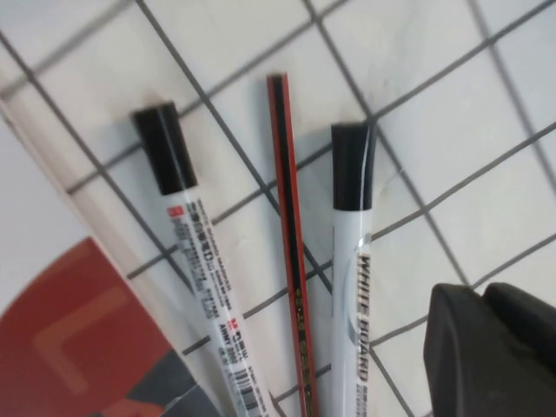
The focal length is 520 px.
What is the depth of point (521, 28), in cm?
18.3
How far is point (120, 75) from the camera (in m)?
0.19
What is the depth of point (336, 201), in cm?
19.1
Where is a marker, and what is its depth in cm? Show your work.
Pixel: (354, 141)
Edges: (333, 270), (370, 270)
Size in the image = 370 − 333 = 37 px
Real size ≈ 1.4 cm
Distance from the camera = focal length × real size ÷ size in the image = 520 × 1.4 ÷ 37 = 19.7 cm
